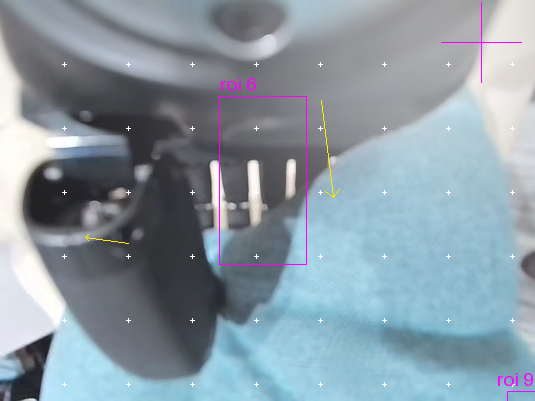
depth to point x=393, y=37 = 44 millimeters
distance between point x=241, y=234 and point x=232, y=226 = 29 millimeters
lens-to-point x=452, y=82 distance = 56 millimeters
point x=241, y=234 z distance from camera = 114 millimeters
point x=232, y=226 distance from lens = 141 millimeters
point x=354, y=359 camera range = 101 millimeters
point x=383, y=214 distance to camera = 102 millimeters
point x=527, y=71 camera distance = 164 millimeters
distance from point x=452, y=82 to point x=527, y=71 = 181 millimeters
